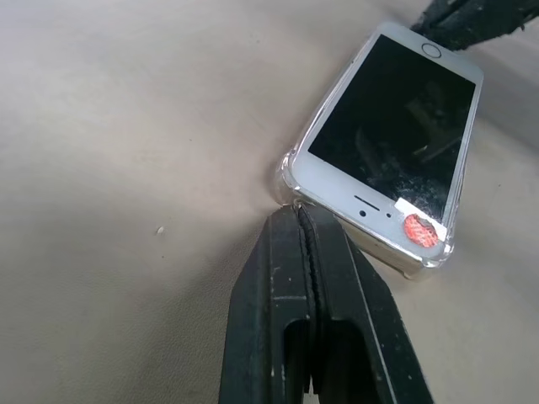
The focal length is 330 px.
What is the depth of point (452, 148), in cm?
12.8
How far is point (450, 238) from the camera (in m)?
0.107
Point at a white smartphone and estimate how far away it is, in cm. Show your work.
Position in the image: (379, 157)
Edges: (326, 97), (461, 184)
Apparent size = √((461 - 326)² + (184 - 97)²) = 161 px
True size ≈ 5.9 cm
Depth = focal length × true size / apparent size = 330 × 5.9 / 161 = 12.1 cm
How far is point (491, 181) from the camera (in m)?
0.138
